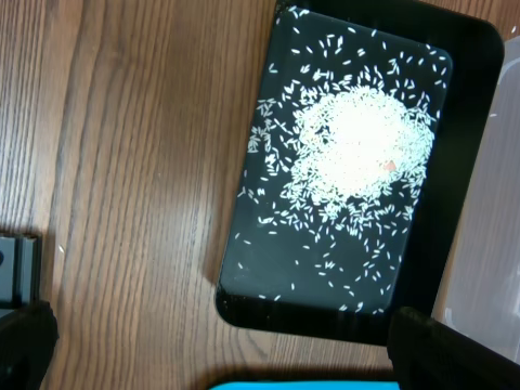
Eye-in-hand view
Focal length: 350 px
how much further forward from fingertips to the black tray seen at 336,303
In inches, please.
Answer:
Around 7.0 inches.
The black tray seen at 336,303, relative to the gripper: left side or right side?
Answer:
Right.
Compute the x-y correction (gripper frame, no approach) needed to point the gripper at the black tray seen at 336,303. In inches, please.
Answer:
Right 4.1 inches, down 6.3 inches.
